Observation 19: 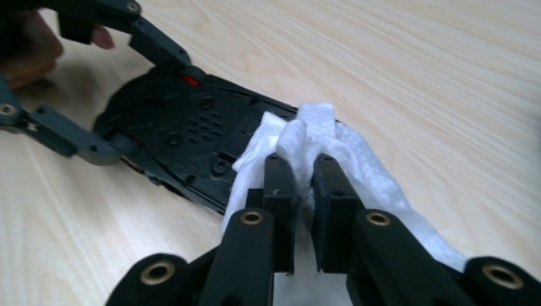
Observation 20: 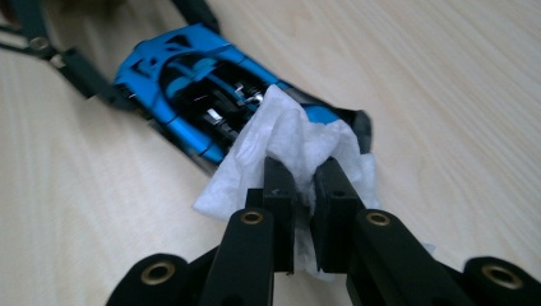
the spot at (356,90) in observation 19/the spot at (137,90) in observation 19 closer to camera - The spot at (137,90) in observation 19.
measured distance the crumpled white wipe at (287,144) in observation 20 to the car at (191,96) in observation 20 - 8.2 centimetres.
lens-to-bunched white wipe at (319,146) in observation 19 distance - 9.7 centimetres.
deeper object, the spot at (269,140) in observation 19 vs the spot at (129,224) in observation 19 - The spot at (129,224) in observation 19.
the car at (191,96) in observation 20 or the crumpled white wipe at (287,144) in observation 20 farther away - The car.
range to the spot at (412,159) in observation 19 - 16.3 centimetres.
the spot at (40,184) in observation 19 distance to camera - 16.6 centimetres.
